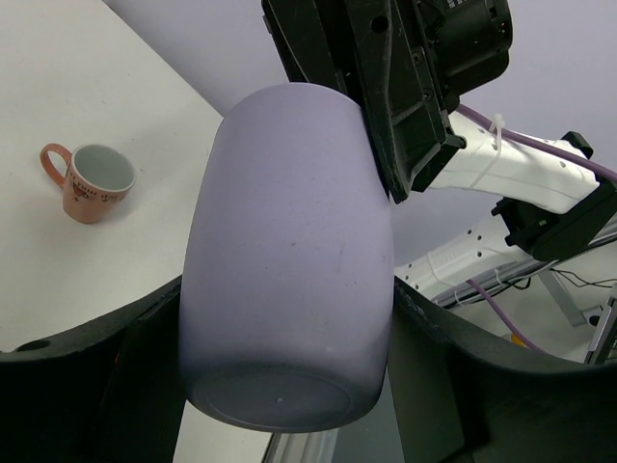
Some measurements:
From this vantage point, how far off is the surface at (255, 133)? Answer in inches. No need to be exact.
5 in from the camera.
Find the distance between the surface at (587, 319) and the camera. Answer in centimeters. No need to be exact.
That's 81 cm.
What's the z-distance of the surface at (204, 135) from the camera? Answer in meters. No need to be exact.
Approximately 0.71 m.
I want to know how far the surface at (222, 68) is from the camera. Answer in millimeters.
Its depth is about 773 mm.
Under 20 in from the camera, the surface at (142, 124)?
no
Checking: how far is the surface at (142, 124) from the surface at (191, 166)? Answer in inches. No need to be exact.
They're about 4 in apart.
